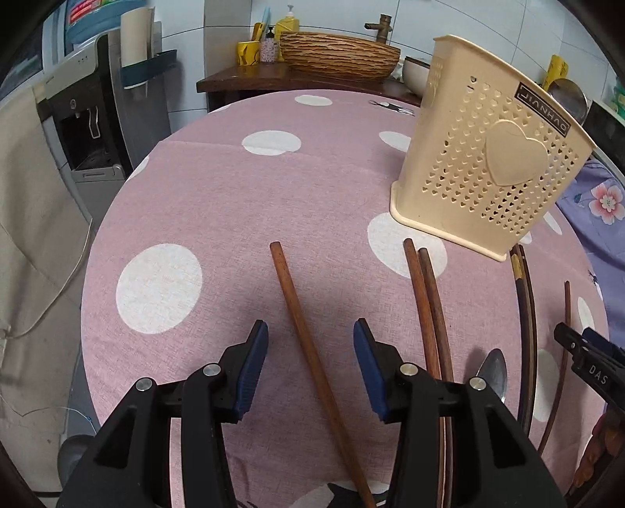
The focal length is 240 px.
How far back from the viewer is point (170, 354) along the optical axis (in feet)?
0.37

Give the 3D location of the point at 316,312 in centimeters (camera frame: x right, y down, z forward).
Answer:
(0.3, 2.9, 13.9)

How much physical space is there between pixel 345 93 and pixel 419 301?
1.620ft

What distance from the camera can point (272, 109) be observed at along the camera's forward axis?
0.32 meters

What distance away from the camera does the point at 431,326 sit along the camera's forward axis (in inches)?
5.32

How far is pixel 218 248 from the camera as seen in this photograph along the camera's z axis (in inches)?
6.25

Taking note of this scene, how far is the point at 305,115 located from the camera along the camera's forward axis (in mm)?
315

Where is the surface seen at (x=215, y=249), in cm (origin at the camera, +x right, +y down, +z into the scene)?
(-6.7, -1.0, 15.8)

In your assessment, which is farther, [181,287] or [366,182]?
[366,182]

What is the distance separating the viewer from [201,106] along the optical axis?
2.006 feet

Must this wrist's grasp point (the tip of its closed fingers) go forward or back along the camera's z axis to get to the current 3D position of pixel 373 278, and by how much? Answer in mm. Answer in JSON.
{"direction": "forward", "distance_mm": 27}

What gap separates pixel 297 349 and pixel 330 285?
0.151ft

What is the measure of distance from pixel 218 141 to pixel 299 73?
51.6cm

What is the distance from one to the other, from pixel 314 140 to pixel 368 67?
474mm

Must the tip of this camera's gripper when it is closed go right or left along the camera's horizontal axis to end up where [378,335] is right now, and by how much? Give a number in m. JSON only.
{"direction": "right", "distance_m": 0.040}

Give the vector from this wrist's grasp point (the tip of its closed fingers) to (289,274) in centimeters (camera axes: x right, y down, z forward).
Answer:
(-1.4, -2.7, 2.0)

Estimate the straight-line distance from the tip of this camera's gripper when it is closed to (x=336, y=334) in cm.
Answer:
1.6

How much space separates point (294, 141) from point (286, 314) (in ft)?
0.69

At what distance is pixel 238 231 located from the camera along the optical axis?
0.553 feet

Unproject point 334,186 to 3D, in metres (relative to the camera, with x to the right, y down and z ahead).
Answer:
(0.021, -0.069, 0.211)

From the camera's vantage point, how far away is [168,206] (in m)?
0.18

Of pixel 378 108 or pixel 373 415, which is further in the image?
pixel 378 108

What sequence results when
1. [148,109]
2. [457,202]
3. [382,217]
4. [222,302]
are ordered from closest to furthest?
[222,302], [457,202], [382,217], [148,109]

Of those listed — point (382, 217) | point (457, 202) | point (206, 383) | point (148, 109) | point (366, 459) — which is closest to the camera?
point (206, 383)

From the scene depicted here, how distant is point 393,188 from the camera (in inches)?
8.44

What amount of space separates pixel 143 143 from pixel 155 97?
16.2 cm
